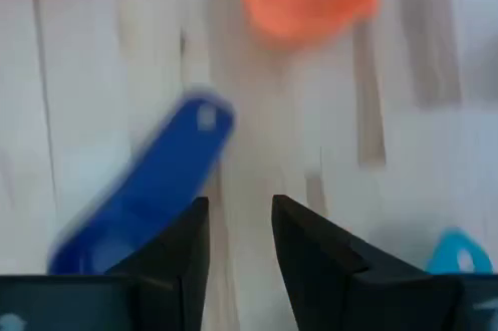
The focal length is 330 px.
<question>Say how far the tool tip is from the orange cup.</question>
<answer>About 10.3 centimeters from the orange cup.</answer>
